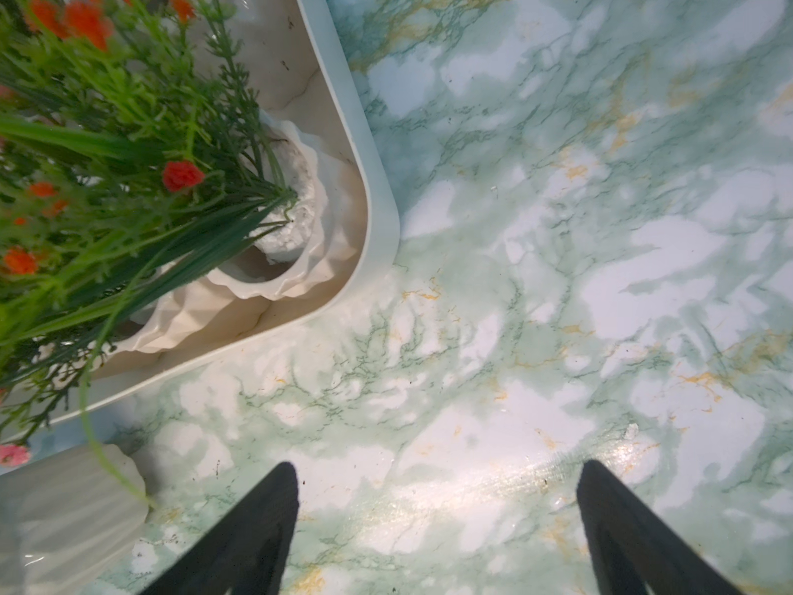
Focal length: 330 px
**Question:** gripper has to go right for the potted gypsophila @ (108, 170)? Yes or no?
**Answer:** No

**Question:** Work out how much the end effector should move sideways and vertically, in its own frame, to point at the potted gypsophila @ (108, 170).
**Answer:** 9.9 centimetres left, 7.3 centimetres up

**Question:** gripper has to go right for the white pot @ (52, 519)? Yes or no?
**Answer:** No

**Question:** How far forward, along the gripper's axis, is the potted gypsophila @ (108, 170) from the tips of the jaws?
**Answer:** 4.3 centimetres

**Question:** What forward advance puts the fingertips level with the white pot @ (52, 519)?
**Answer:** 5.8 centimetres

